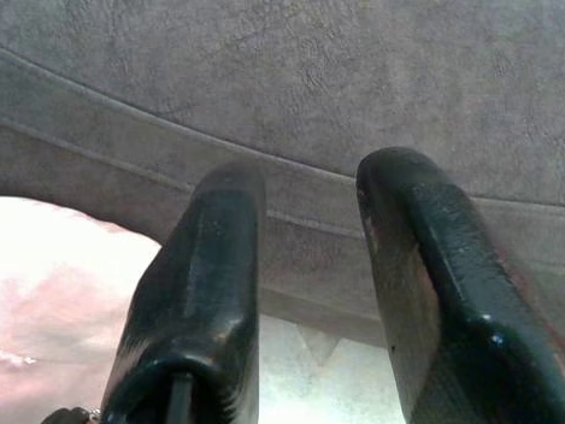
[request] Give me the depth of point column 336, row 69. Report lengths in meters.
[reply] 0.247 m
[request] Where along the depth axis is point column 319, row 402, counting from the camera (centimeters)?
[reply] 60.8 cm
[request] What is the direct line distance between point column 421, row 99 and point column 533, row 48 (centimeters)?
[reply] 8.2 cm
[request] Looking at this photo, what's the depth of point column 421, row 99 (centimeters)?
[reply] 25.9 cm
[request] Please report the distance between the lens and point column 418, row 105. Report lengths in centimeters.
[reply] 25.9 cm
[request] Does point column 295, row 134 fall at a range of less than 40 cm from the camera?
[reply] yes
